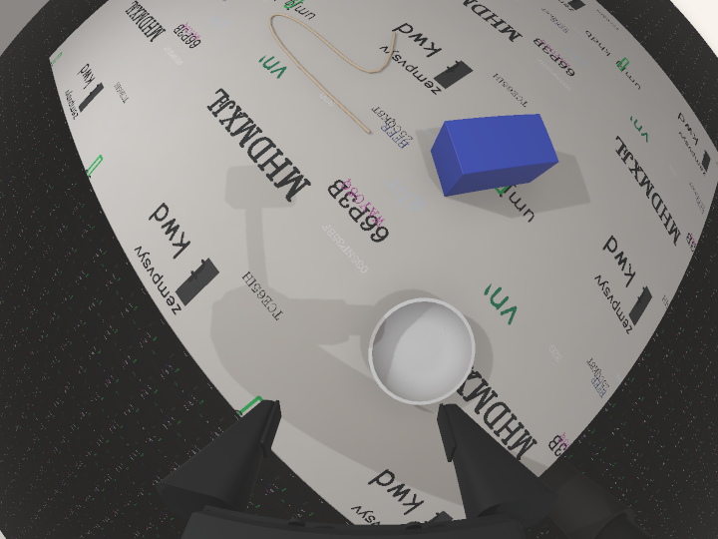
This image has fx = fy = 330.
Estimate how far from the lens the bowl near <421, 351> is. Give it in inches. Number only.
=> 10.9
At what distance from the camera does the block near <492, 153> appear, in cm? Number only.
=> 23.7
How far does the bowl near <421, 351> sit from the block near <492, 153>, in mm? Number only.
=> 179
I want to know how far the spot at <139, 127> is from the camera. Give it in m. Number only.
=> 0.302
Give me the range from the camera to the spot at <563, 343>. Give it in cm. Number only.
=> 28.1
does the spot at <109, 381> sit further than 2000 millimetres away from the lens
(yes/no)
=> No.
